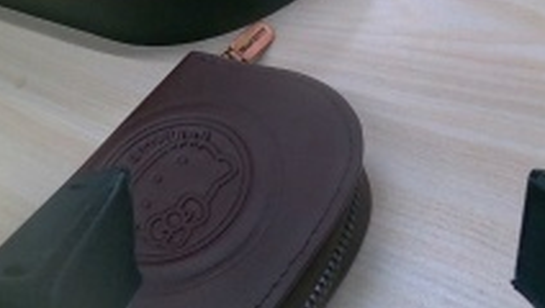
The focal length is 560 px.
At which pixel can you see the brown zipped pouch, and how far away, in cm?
[235,232], 14.5 cm

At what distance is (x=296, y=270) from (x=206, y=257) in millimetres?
24

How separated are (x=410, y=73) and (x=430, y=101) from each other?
15mm

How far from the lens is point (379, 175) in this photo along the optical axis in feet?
0.568

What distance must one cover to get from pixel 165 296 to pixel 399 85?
0.106m

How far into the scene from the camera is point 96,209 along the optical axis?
8.1 centimetres

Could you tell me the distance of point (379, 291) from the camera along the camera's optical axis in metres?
0.152

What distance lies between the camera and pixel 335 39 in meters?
0.212

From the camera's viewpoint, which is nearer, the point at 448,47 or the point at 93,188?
the point at 93,188

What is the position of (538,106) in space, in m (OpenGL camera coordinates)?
(0.082, 0.015, -0.171)

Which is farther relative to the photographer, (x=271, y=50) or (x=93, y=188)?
(x=271, y=50)

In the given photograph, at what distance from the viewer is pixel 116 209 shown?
0.088m

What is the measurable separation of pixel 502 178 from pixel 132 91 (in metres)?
0.144

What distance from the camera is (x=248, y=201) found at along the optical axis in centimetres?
14.9

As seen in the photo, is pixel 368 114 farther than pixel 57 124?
No

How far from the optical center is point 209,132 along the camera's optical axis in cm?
16.8

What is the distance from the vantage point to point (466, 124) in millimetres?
175

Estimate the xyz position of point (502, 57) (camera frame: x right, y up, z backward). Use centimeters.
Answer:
(7.7, 3.2, -18.6)
